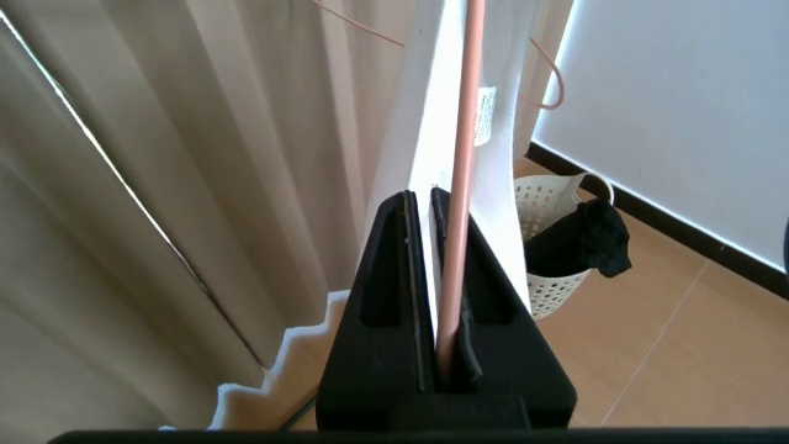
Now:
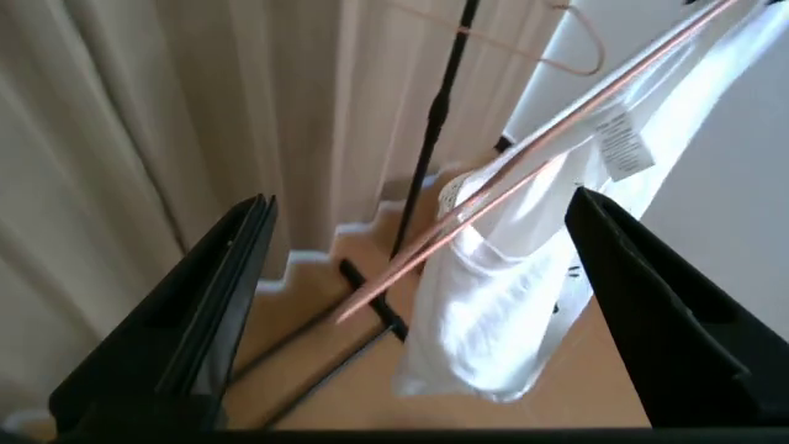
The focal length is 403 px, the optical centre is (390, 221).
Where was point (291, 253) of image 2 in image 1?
[329, 295]
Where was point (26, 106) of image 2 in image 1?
[53, 190]
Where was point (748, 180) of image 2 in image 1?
out of view
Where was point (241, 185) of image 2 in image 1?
[265, 232]
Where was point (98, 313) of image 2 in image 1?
[149, 372]
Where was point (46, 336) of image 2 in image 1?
[105, 398]
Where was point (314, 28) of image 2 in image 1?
[308, 72]
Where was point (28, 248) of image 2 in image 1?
[76, 318]
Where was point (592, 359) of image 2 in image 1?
[671, 371]
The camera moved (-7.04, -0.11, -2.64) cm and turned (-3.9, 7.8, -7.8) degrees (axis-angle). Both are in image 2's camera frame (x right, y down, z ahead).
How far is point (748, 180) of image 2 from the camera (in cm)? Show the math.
In image 1: out of view, so can't triangulate
Estimated depth ≈ 117.3 cm
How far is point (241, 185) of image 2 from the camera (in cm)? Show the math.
In image 1: (265, 232)
Lens distortion: small
Without the rotation = (265, 232) rotated by (3.9, -7.8, 7.8) degrees = (203, 183)
Parallax in x = 203 − 241 = -38 px
Pixels from centre = 203 − 390 = -187 px
Depth = (focal length × move right − pixels from centre × move ahead) / parallax = (403 × (-7.04) − (-187) × (-2.64)) / (-38) = (-2837.12 − 493.68) / (-38) = -3330.8 / (-38) = 87.7 cm
